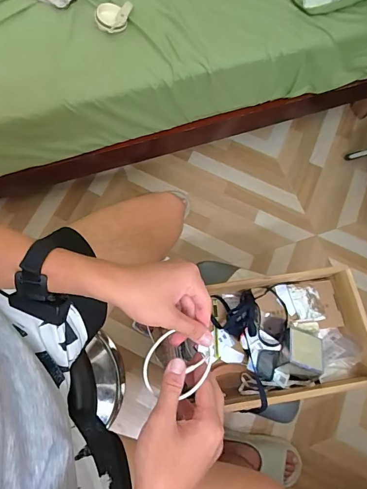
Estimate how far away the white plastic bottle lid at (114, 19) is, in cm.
93.9
